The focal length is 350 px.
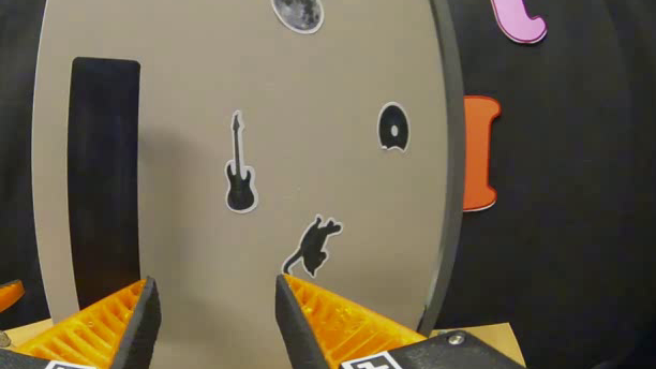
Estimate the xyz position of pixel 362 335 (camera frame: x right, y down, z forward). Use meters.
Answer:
(0.016, 0.058, 0.108)

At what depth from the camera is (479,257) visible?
3.015ft

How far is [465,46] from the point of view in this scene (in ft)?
2.851

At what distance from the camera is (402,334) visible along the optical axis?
10.6 cm

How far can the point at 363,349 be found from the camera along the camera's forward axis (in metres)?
0.100

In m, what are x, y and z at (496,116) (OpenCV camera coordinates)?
(0.485, -0.178, 0.861)

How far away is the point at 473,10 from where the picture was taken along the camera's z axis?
84.4 centimetres

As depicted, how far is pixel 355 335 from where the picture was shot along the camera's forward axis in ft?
0.356

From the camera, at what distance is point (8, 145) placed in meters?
0.764

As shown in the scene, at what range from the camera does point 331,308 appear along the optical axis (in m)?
0.126

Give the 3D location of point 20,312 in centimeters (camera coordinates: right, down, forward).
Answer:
(-97.9, 60.1, 76.9)

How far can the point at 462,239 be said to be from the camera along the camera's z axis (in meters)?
0.929
